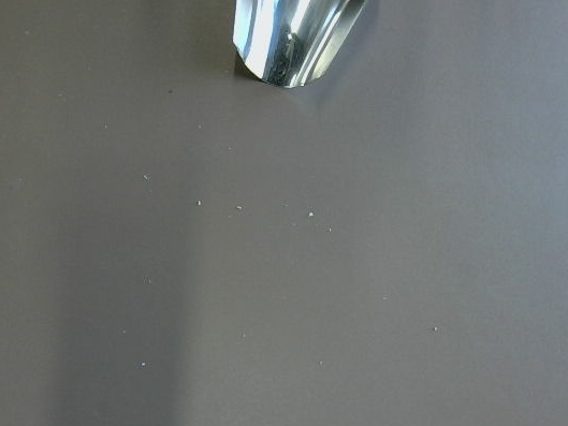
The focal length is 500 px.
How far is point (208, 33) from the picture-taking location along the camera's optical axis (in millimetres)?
358

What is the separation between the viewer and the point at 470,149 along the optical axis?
0.36 metres

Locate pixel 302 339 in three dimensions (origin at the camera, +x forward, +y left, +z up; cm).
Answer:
(35.7, -1.3, -9.1)

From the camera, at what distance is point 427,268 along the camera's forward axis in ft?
1.19

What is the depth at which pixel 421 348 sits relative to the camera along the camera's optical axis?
36.1 centimetres

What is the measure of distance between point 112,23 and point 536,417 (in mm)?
419

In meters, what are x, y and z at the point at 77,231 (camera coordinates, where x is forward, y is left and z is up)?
(0.351, 0.147, -0.013)

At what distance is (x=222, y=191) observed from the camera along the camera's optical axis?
0.36 meters

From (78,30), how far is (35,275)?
7.02 inches

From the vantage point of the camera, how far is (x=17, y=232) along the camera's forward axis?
34.9 cm

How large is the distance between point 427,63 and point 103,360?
1.038 feet

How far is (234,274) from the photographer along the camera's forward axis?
1.167ft

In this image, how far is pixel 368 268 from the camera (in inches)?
14.18

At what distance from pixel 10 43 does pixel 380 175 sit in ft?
0.93

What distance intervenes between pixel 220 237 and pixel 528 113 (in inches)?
9.57

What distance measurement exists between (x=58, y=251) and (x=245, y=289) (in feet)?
0.44

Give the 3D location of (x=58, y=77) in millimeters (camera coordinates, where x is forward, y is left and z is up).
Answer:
(352, 162, 97)

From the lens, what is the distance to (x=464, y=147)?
36.5 centimetres
